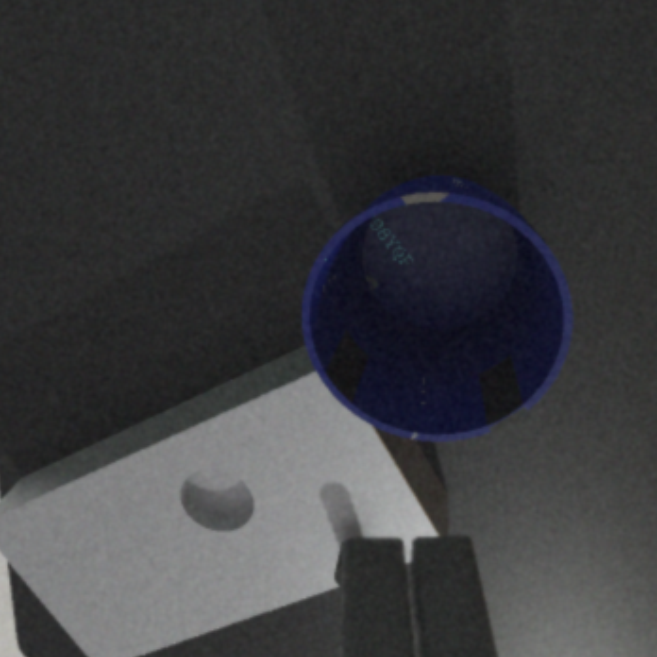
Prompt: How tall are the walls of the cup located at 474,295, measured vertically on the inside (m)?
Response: 0.063 m

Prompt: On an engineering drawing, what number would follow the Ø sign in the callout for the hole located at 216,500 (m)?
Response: 0.030 m

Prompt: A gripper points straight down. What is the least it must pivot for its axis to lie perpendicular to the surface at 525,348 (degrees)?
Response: 83 deg

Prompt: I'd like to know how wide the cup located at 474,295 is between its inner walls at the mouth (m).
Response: 0.072 m

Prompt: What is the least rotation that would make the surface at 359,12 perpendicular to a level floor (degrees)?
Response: 90 deg

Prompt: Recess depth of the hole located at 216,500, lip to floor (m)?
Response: 0.008 m

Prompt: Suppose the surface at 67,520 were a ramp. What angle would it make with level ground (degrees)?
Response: 0 deg

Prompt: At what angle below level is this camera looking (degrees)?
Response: 65 deg

